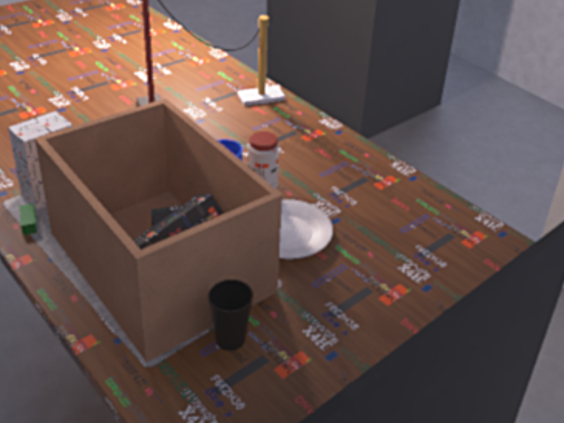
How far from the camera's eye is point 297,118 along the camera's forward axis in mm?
1747

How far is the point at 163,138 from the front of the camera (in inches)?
54.88

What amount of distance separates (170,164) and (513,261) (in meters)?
0.696

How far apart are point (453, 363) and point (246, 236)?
0.406 metres

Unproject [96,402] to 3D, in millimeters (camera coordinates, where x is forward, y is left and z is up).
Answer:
(2035, 513, -524)

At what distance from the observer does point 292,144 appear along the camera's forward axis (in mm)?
1650

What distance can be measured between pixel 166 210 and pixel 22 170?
0.309 metres

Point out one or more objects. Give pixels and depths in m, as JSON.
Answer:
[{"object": "jar", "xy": [265, 156], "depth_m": 1.383}, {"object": "cup", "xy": [231, 321], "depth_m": 1.110}]

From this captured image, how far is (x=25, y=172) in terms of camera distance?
4.533ft

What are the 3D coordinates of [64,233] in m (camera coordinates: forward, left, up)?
(1.291, 0.395, -0.037)

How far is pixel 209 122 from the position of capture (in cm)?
171.2

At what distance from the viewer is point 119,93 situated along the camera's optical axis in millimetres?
1807

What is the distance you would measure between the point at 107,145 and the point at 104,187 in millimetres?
93

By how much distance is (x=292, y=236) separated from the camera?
1.383 metres

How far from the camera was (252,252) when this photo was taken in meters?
1.163
